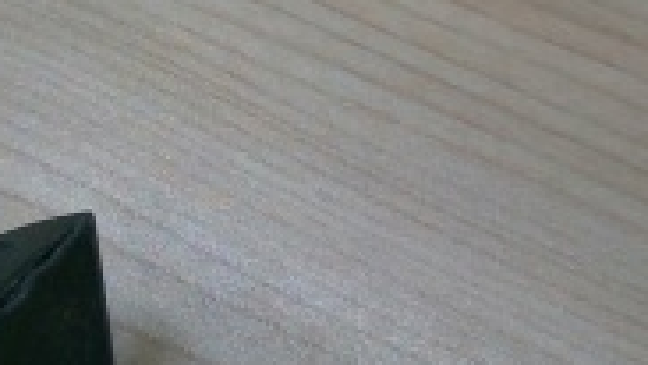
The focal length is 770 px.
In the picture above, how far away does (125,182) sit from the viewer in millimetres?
113

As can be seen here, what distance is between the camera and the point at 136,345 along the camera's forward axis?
0.333 feet

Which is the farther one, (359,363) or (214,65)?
(214,65)

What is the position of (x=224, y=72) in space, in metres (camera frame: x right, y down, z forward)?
(-0.015, -0.017, 0.120)

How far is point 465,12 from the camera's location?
12.1 cm

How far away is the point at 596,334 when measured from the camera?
9.5 centimetres

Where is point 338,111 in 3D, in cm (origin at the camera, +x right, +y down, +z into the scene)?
(0.2, -1.0, 11.5)

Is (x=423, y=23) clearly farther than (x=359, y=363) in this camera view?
Yes

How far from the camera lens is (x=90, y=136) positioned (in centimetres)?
11.7

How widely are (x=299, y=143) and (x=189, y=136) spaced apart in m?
0.016

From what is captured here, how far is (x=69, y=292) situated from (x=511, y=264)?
55 millimetres

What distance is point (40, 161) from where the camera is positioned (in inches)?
4.56

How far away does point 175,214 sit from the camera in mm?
110

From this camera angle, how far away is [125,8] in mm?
127

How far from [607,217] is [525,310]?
18 millimetres

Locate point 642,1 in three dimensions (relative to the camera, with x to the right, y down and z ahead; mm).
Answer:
(51, -29, 118)

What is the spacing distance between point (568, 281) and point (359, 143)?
0.035 metres

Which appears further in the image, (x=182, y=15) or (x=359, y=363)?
(x=182, y=15)

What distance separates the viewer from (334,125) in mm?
113

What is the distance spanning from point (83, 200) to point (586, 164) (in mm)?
71

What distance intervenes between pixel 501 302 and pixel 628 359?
0.057 ft
